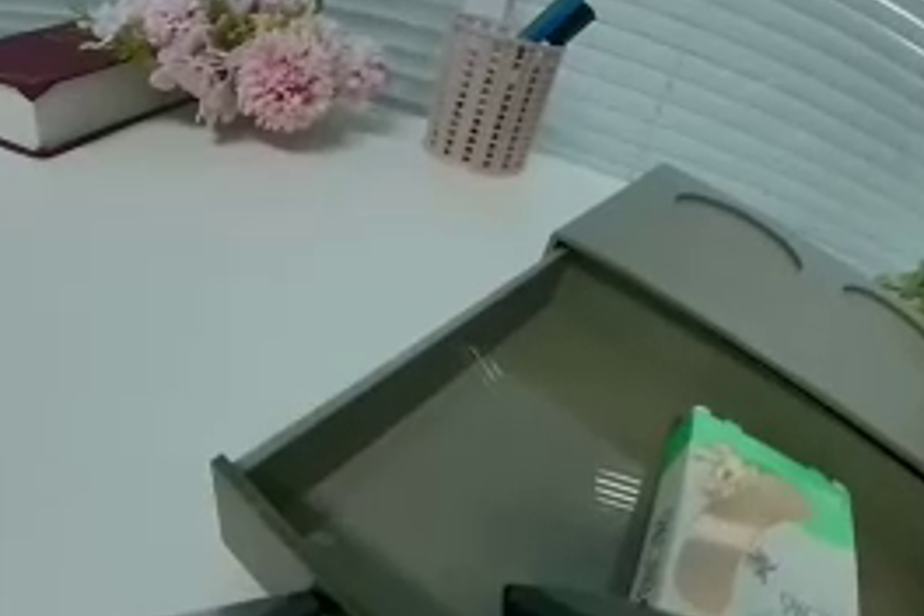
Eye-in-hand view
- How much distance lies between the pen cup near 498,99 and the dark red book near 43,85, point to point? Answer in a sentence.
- The estimated distance from the dark red book near 43,85 to the pen cup near 498,99 is 28.6 cm.
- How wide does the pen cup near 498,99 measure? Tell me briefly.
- The pen cup near 498,99 has a width of 7.0 cm.
